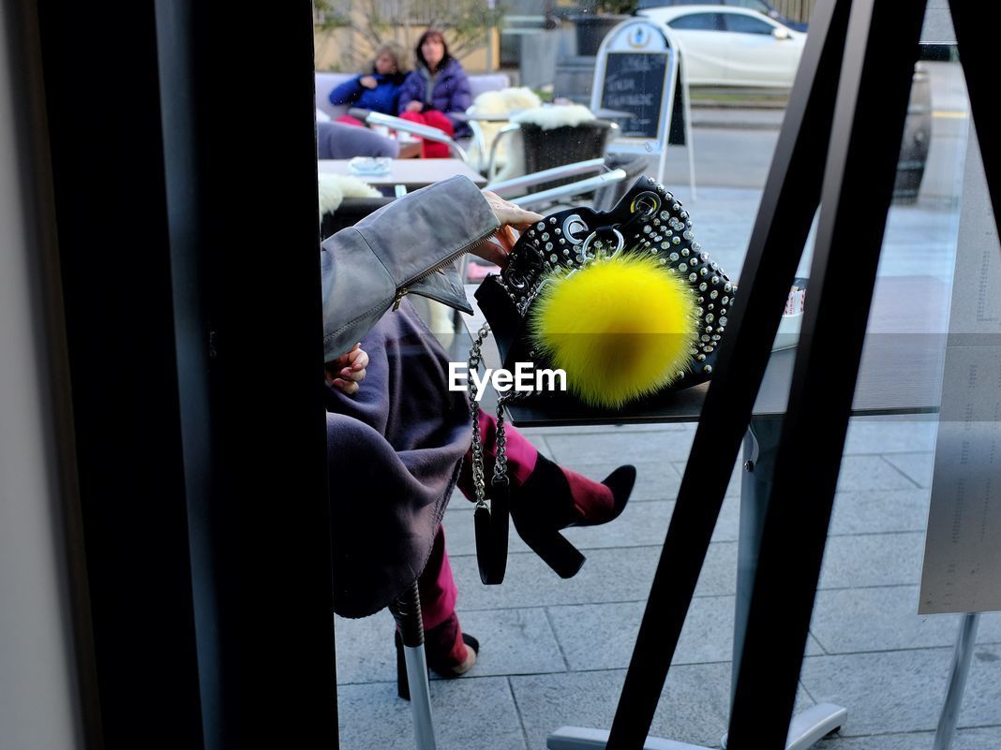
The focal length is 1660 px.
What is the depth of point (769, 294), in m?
1.358
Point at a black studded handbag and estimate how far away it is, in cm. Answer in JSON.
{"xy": [516, 339], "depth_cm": 170.9}
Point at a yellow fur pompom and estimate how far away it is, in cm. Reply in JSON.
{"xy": [616, 328], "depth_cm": 167.7}
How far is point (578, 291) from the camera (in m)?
1.685
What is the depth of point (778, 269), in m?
1.350
